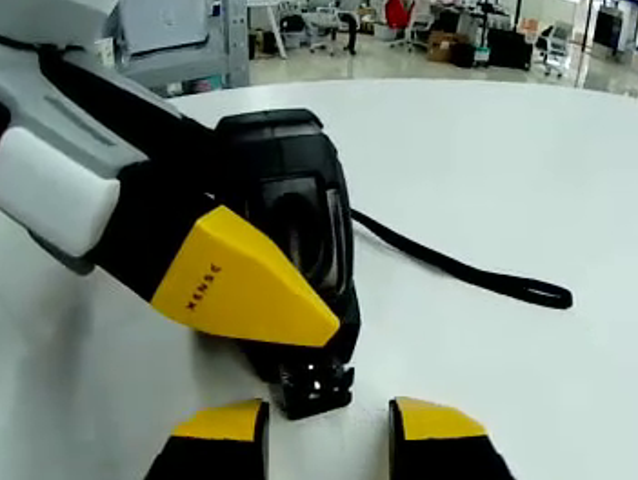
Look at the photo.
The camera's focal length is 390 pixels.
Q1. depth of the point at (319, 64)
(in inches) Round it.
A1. 144 in

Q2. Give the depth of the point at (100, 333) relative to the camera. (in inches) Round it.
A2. 6 in

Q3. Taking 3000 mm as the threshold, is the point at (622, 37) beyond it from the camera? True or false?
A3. True

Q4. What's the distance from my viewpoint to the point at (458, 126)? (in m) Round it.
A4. 0.36 m

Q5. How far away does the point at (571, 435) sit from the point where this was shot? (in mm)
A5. 114 mm

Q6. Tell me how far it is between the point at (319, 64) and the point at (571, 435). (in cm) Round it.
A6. 401 cm

